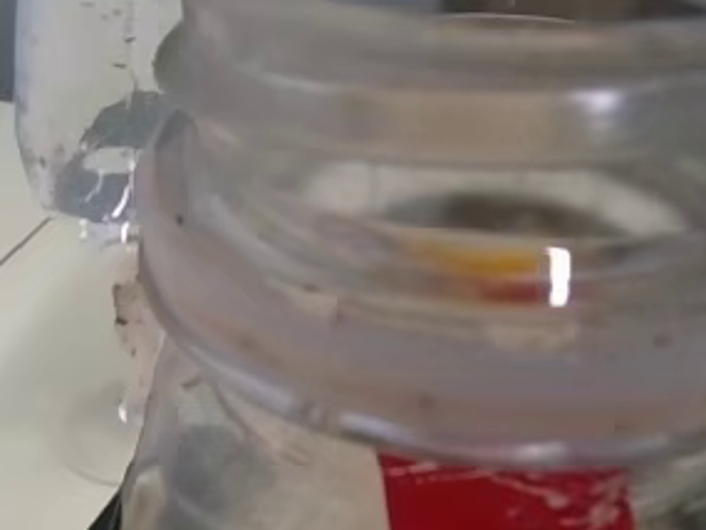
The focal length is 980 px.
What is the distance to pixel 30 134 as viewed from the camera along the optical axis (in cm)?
28.7

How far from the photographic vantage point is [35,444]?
36.2cm

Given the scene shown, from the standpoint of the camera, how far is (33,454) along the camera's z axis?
1.174 ft

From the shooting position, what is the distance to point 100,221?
300mm
